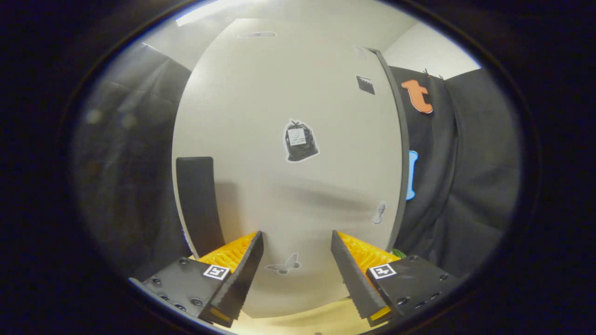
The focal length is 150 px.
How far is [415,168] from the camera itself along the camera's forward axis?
2.195ft

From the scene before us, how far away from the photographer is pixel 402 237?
28.46 inches

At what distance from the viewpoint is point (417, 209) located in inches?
26.87

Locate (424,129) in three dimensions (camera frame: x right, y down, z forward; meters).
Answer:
(0.707, -0.290, 0.627)

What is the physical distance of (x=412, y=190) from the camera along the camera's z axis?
2.236 feet

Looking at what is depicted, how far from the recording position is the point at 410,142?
0.662m

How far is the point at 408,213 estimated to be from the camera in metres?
0.700

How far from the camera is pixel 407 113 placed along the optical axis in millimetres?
647

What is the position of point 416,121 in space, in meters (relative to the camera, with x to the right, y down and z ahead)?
(0.652, -0.339, 0.636)

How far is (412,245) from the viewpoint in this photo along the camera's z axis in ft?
2.330

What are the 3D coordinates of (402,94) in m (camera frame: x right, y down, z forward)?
(0.600, -0.540, 0.640)

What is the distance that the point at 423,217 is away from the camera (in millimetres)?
678
